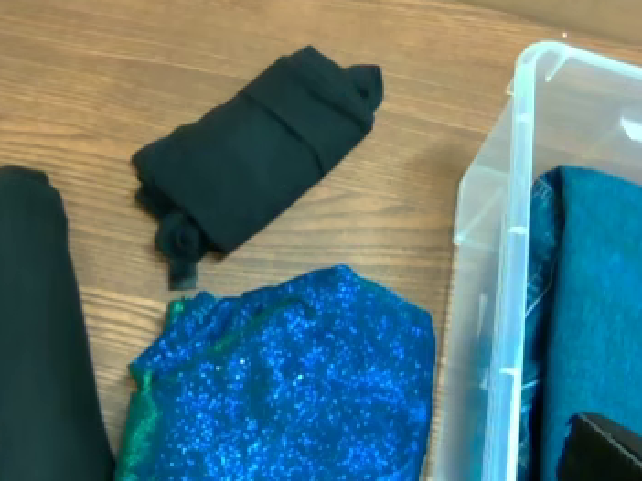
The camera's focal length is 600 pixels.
camera to the point at (138, 128) distance pls
[cm] Leave out the unit. 46.3
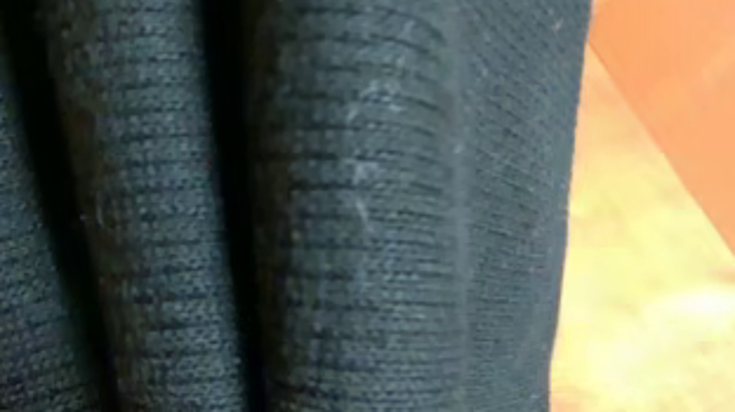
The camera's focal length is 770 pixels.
camera to the point at (356, 222) distance pls
[cm] Leave out the unit. 5.6
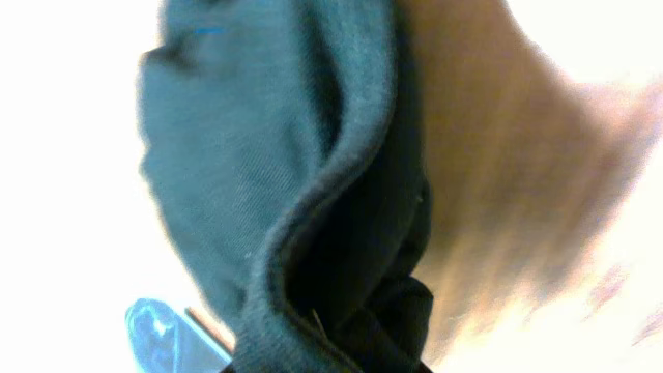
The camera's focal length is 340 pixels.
camera to the point at (368, 335) distance pls
[cm] Leave out the unit. 6.6
